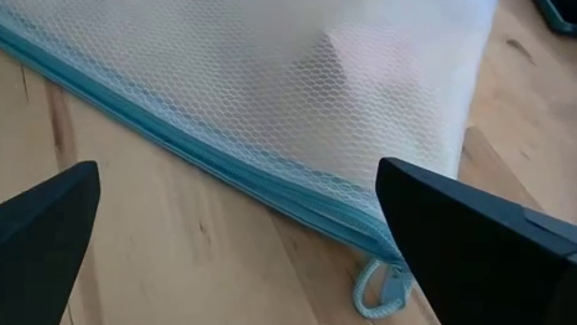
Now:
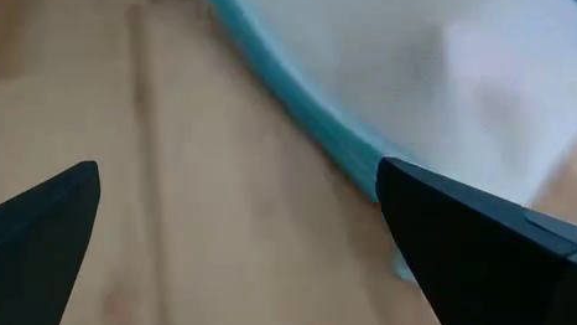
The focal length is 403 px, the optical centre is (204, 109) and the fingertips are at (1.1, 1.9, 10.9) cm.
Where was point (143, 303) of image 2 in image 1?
out of view
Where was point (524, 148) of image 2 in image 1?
[436, 137]
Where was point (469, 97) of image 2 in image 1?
[374, 95]
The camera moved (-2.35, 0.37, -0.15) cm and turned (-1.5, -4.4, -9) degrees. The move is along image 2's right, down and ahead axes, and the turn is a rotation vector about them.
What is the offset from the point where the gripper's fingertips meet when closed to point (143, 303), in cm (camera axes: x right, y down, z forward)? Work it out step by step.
In image 1: out of view, so can't triangulate
Depth by eye: about 15.9 cm
Right of the camera = (x - centre x) * depth / focal length = (143 - 204) * 15.9 / 403 = -2.4 cm
Down from the camera = (y - centre y) * depth / focal length = (303 - 109) * 15.9 / 403 = 7.7 cm
Offset = (right, down, depth) - fingertips = (-2.4, 7.7, 15.9) - (1.1, 1.9, 10.9) = (-3.5, 5.8, 5.0) cm
Between the fingers? no
